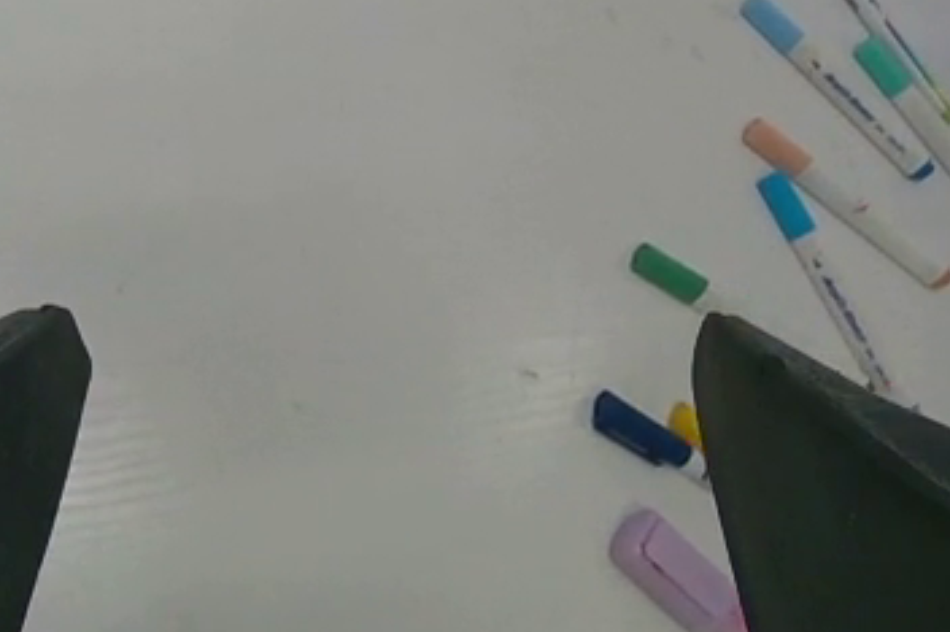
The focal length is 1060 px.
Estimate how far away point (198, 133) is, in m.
0.369
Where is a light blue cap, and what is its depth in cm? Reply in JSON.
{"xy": [762, 12], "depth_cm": 49.6}
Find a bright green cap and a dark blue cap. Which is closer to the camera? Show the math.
Bright green cap: at (875, 52), depth ≈ 52.3 cm
Dark blue cap: at (616, 422), depth ≈ 39.2 cm
Compare the depths: 39.2 < 52.3
Answer: dark blue cap
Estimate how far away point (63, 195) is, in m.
0.343
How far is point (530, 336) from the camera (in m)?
0.396
